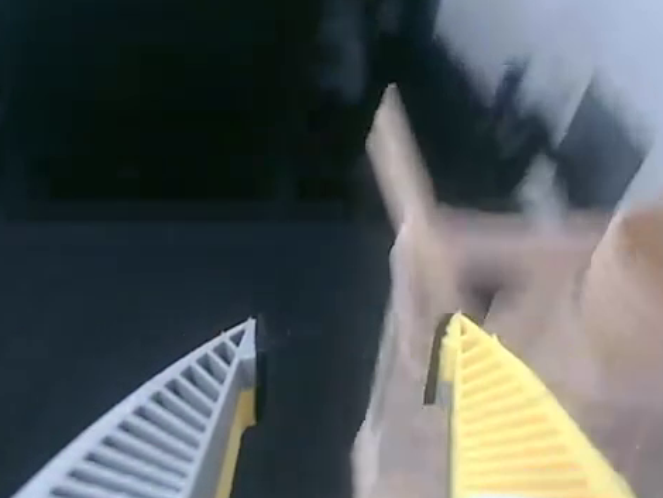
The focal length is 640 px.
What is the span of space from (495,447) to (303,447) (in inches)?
9.93

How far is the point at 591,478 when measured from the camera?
84 mm

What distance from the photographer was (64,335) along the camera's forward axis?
36.5cm

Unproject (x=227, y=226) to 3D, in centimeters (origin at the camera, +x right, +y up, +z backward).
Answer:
(-6.9, 1.5, -42.3)

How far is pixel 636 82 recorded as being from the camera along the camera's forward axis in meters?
0.970

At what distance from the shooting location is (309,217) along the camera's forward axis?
16.97 inches

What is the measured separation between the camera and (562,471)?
0.085 metres

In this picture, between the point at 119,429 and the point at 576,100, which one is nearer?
the point at 119,429

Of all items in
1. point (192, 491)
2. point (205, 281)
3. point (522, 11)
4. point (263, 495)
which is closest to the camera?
point (192, 491)

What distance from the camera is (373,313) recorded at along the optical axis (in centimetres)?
38.2

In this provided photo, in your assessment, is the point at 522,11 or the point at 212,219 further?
the point at 522,11

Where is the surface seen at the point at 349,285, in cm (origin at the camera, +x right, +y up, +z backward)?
(1.1, -2.2, -39.3)

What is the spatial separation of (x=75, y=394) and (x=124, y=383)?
25mm

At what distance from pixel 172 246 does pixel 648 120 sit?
2.674ft

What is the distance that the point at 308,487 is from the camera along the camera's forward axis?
0.318m

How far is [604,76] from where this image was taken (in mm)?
1047

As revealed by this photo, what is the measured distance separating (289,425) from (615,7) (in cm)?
93.0

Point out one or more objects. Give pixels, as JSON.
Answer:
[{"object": "blurred basket", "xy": [512, 309]}]
